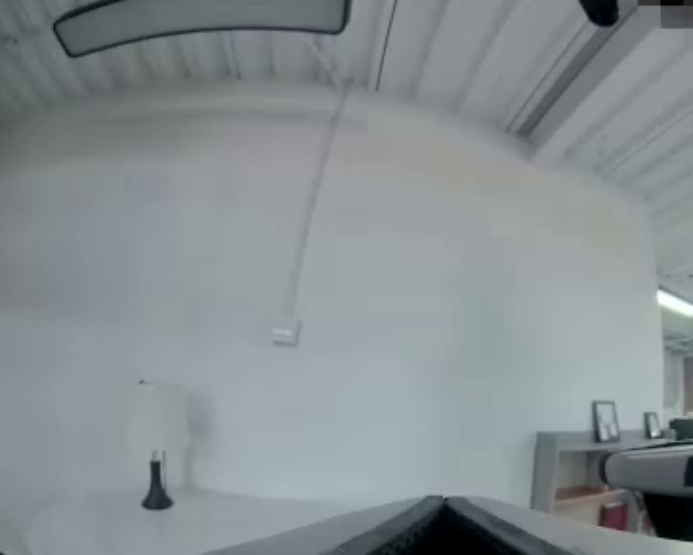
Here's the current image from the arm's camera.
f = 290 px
If I'm looking through this camera, how far away is the point at (304, 220)?
=> around 47.1 inches
In terms of distance from the camera, does the point at (575, 260) exceed the point at (552, 422)?
=> yep
I'm trying to figure out how much farther back the point at (373, 184) is than the point at (296, 363). Any idea?
=> around 10.2 inches
Can you tell if the point at (405, 327) is more than 80 inches away from the camera?
=> nope
Camera-to-point at (527, 163) range?
=> around 53.6 inches
Estimate how far the point at (552, 422) lies from the point at (527, 163) in the physical scene.
=> around 52.8 inches
How far does the point at (296, 363) sit from the point at (304, 220)?
=> around 21.6 inches
